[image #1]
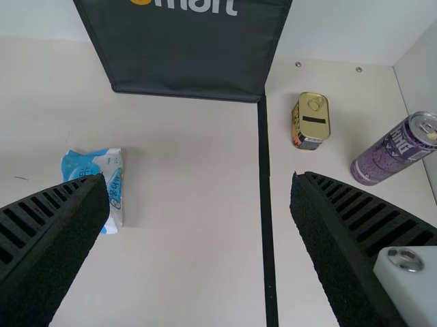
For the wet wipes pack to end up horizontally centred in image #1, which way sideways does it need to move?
Right.
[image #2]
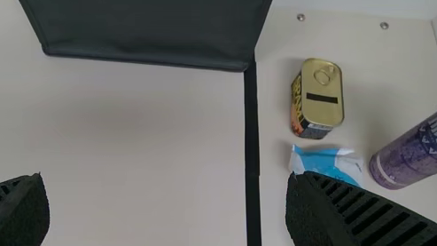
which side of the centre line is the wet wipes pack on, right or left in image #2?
Right.
